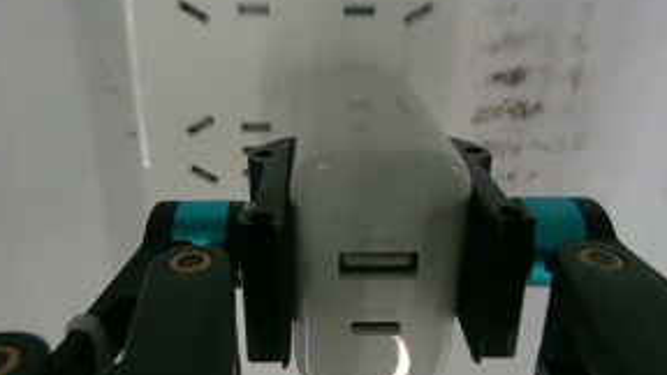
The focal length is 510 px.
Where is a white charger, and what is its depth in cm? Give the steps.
Location: (378, 167)
Edges: (295, 230), (464, 230)
Span in pixels = 464 − 295 = 169 px
True span ≈ 2.8 cm
Depth = focal length × true span ÷ span in pixels = 510 × 2.8 ÷ 169 = 8.4 cm
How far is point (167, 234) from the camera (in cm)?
8.3
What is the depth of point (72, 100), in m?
0.154
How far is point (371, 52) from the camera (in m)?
0.123
